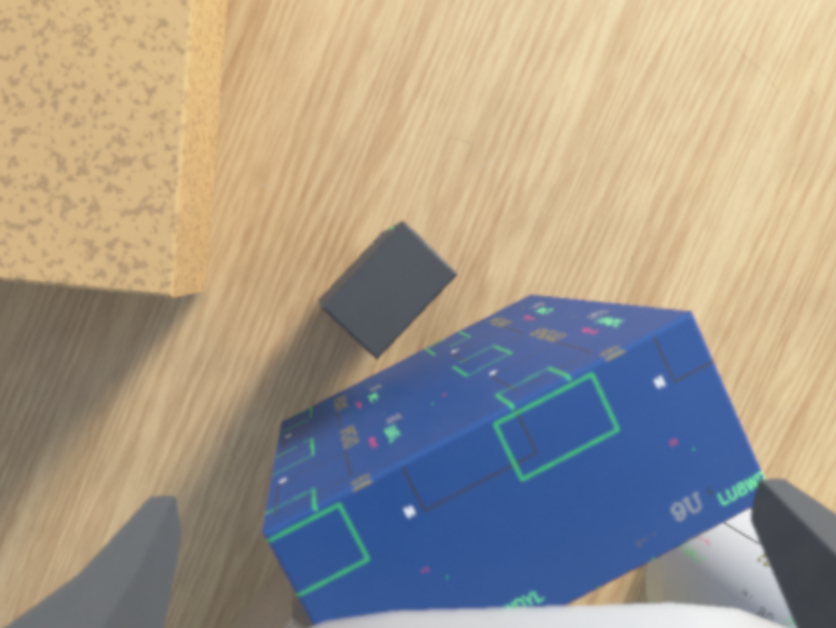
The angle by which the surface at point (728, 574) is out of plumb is 0°.
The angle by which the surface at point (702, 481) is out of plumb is 90°.
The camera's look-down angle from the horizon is 82°.
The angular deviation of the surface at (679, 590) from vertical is 0°.
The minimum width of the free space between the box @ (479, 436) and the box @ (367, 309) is 0.011 m.
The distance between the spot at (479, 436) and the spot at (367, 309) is 0.064 m.
